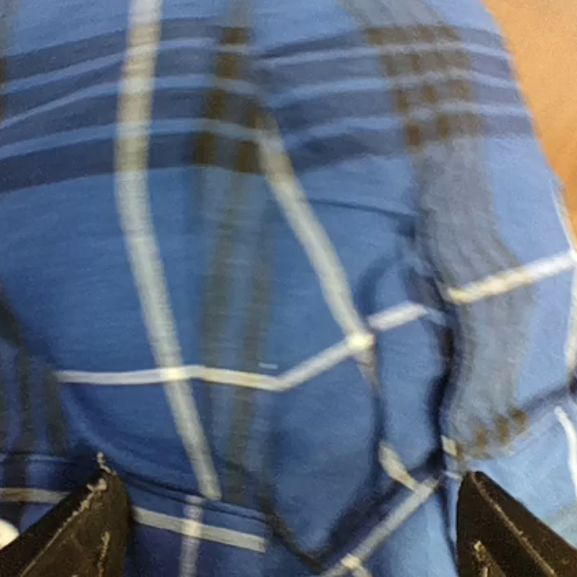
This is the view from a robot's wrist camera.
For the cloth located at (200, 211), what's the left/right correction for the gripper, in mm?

20 mm left

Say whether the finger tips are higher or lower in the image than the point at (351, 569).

higher

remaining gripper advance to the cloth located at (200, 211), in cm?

3.1 cm

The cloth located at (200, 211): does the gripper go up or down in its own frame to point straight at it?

up

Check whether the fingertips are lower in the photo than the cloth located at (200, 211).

yes

